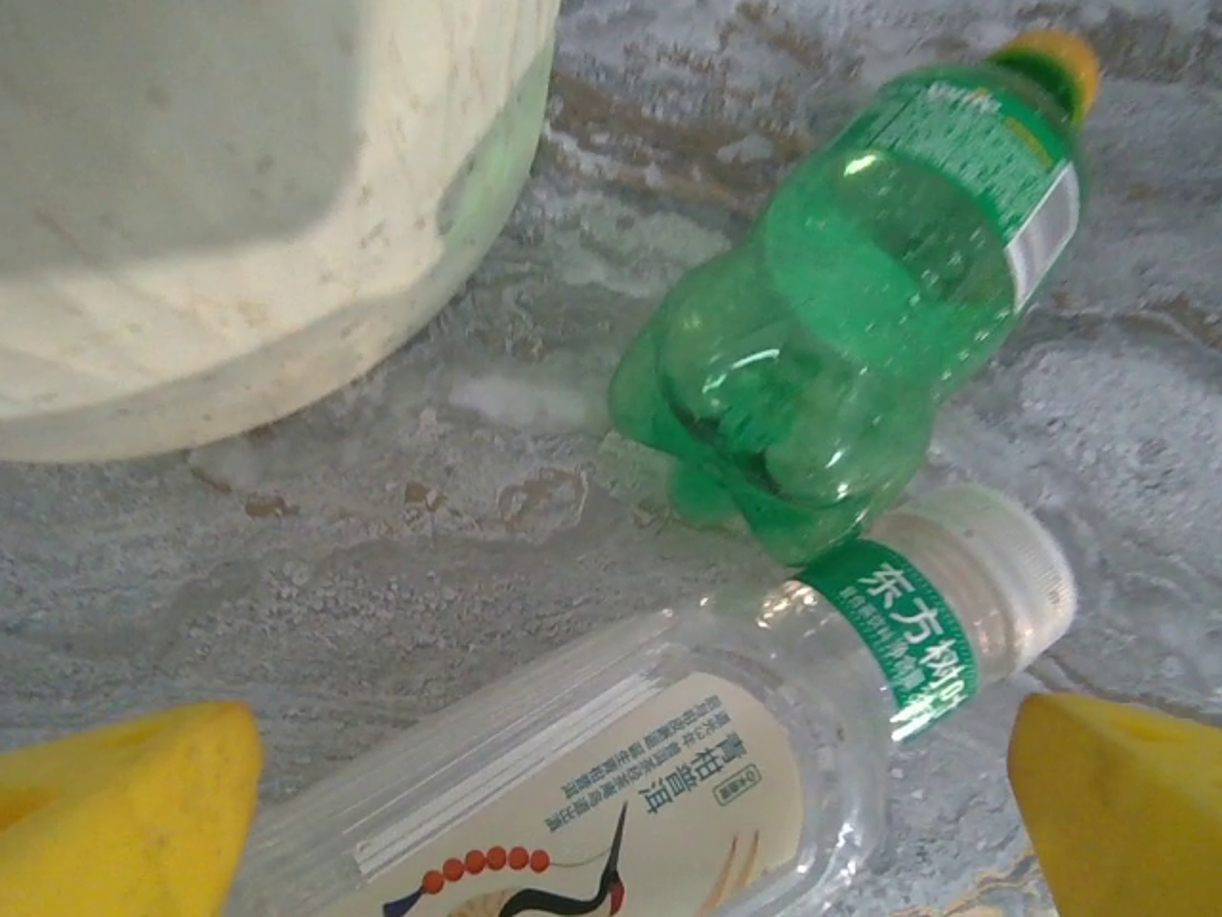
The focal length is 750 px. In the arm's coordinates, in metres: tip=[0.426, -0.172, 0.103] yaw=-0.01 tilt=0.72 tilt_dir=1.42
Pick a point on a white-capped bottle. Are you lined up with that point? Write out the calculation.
White-capped bottle: pixel (684, 765)
Going straight down, the gripper lands at: (611, 727)
Gap right in the picture: about 0.011 m
Gap up in the picture: about -0.005 m
Picture right, in the arm's axes = (cos(yaw), sin(yaw)) = (cos(-0.01), sin(-0.01)) = (1.000, -0.010)
Picture up, in the arm's axes = (-sin(yaw), cos(yaw)) = (0.010, 1.000)
Move = gap right * picture right + gap up * picture up = 0.011 * (1.000, -0.010) + (-0.005) * (0.010, 1.000) = (0.011, -0.005) m
Target = tip + move = (0.426, -0.172) + (0.011, -0.005) = (0.437, -0.177) m
Length of the move = sqrt(0.011^2 + (-0.005)^2) = 0.012 m
Lined up (within 0.02 m)? 0.012 < 0.02, so yes
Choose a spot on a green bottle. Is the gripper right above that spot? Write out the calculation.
Green bottle: pixel (791, 371)
Going straight down, the gripper lands at: (611, 727)
Gap right in the picture: about 0.030 m
Gap up in the picture: about 0.058 m
Picture right, in the arm's axes = (cos(yaw), sin(yaw)) = (cos(-0.01), sin(-0.01)) = (1.000, -0.010)
Picture up, in the arm's axes = (-sin(yaw), cos(yaw)) = (0.010, 1.000)
Move = gap right * picture right + gap up * picture up = 0.030 * (1.000, -0.010) + 0.058 * (0.010, 1.000) = (0.031, 0.058) m
Target = tip + move = (0.426, -0.172) + (0.031, 0.058) = (0.457, -0.114) m
Length of the move = sqrt(0.031^2 + 0.058^2) = 0.066 m
Lined up (within 0.02 m)? 0.066 >= 0.02, so no
